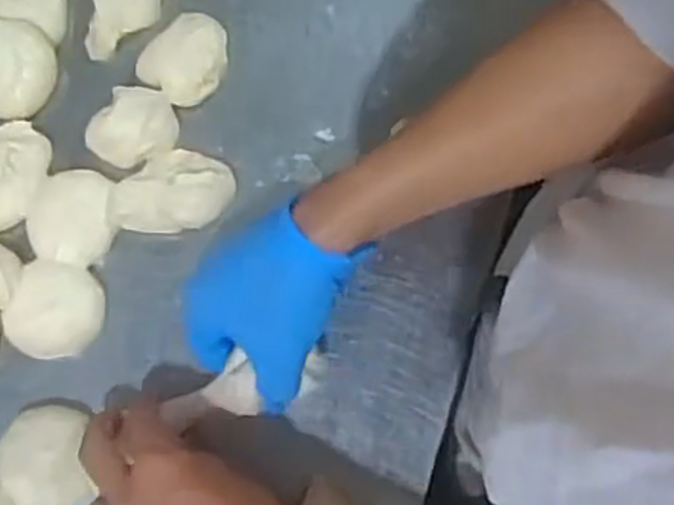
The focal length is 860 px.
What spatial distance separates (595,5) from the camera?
39.3 cm

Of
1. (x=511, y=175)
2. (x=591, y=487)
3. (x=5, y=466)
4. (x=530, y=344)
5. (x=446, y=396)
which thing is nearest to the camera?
(x=591, y=487)

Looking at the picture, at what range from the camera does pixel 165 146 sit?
1.826ft

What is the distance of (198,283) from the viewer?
48.9 cm

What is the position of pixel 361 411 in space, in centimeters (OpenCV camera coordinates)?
(1.4, 9.6, 54.5)

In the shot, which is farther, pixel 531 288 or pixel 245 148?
pixel 245 148

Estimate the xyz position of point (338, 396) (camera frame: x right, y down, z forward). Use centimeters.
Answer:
(0.0, 8.8, 54.7)

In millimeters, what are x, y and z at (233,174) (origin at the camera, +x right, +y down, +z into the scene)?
(-67, -51, 551)

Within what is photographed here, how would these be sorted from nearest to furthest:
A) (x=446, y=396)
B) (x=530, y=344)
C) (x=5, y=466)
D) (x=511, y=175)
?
(x=530, y=344) < (x=511, y=175) < (x=5, y=466) < (x=446, y=396)

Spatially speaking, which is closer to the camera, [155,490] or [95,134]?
[155,490]

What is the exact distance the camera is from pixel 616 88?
39.3 centimetres

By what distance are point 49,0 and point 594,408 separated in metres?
0.444

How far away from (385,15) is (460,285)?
0.642ft

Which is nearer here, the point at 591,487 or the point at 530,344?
the point at 591,487

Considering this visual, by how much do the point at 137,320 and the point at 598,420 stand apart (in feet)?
1.035

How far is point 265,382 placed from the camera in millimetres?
481

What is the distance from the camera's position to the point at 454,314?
0.554m

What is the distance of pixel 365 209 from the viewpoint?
1.424ft

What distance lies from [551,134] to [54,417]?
1.068ft

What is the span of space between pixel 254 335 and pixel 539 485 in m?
0.170

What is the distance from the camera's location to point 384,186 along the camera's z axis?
0.428 metres

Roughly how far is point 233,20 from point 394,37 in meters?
0.114

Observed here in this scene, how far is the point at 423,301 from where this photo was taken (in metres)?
0.557
